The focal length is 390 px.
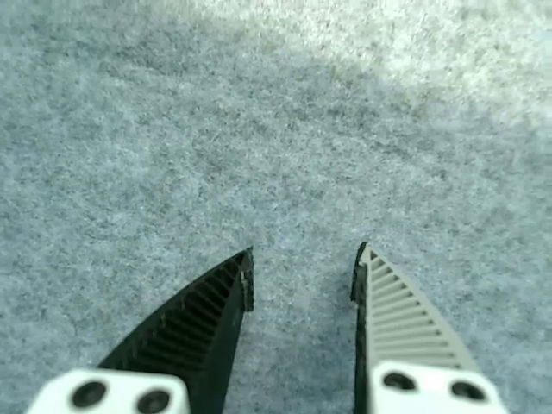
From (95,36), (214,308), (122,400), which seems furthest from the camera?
(95,36)

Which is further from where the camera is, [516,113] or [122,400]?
[516,113]

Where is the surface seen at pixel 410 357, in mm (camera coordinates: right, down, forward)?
(29, 32, 83)

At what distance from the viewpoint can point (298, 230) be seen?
5.20 inches

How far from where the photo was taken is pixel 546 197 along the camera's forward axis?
0.129 meters

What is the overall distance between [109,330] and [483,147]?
142mm

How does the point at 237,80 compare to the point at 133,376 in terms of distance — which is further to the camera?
the point at 237,80

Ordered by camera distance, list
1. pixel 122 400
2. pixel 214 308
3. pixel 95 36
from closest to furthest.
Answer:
1. pixel 122 400
2. pixel 214 308
3. pixel 95 36

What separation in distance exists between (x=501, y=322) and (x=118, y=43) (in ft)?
0.519

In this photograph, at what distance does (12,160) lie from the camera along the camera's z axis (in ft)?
0.428

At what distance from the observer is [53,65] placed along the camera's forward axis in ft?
0.412

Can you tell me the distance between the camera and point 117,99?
0.127 m

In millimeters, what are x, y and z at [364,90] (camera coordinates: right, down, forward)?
(28, -37, 125)

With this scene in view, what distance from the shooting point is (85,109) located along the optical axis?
0.127 m

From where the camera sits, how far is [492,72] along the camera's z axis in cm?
12.4

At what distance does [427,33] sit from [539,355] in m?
0.117

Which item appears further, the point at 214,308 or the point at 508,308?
the point at 508,308

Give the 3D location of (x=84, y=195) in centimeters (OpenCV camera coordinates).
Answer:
(-6.4, -0.4, 13.2)

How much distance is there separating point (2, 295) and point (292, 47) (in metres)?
0.131

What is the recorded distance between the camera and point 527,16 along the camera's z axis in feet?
0.397

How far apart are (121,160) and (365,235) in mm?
85

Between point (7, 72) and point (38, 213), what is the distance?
0.047 metres

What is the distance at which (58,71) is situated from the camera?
0.413 feet
